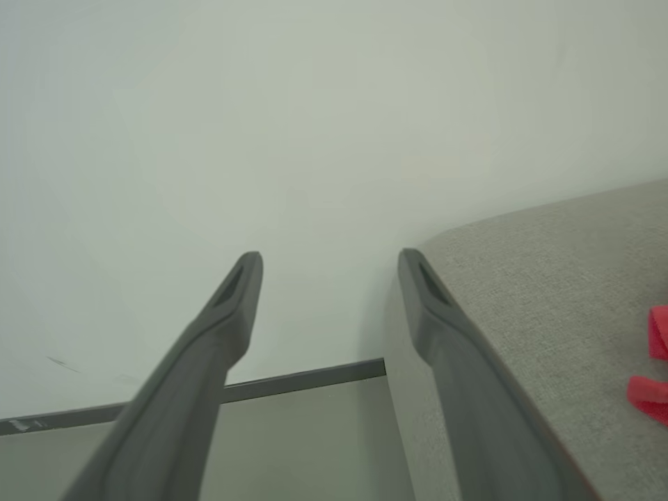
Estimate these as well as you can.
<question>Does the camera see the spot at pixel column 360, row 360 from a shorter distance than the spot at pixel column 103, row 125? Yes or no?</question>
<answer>no</answer>
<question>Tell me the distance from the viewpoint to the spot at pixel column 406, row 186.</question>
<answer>40.8 centimeters</answer>
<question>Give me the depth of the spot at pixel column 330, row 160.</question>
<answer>38.4 centimeters</answer>
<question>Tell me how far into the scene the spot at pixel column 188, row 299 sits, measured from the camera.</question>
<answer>50.4 centimeters</answer>
